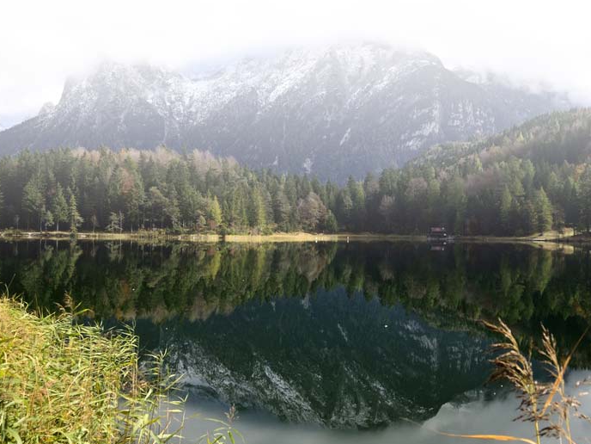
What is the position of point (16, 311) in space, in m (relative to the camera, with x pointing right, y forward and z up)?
(-5.28, 12.76, -1.71)

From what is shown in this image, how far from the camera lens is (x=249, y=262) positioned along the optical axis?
5486 cm

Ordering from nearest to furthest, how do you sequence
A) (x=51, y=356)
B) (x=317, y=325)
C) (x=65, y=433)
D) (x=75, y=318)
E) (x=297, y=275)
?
1. (x=65, y=433)
2. (x=51, y=356)
3. (x=75, y=318)
4. (x=317, y=325)
5. (x=297, y=275)

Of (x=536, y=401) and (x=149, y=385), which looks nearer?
(x=536, y=401)

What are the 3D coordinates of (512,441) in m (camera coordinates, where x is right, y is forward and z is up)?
(3.70, 10.30, -3.72)

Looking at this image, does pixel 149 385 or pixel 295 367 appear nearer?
pixel 149 385

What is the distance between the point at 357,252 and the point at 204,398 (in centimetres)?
6327

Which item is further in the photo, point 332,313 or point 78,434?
point 332,313

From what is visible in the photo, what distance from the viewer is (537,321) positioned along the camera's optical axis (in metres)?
20.9

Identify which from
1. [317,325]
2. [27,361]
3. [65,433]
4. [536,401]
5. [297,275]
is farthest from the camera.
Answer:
[297,275]

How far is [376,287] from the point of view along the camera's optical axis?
36067 millimetres

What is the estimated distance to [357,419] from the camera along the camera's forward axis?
1246cm

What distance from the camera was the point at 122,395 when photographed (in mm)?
9065

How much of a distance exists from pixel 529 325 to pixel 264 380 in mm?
9691

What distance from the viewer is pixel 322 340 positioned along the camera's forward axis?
69.0ft

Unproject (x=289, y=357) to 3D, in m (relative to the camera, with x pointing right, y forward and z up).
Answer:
(-0.10, 18.63, -3.99)

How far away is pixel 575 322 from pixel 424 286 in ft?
48.1

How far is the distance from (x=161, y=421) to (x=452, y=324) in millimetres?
14042

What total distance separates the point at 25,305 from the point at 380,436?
7.61m

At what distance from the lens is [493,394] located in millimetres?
13615

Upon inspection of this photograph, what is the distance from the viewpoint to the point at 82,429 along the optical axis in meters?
6.90

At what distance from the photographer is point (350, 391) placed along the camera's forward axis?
1491cm

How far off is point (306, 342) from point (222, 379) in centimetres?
564
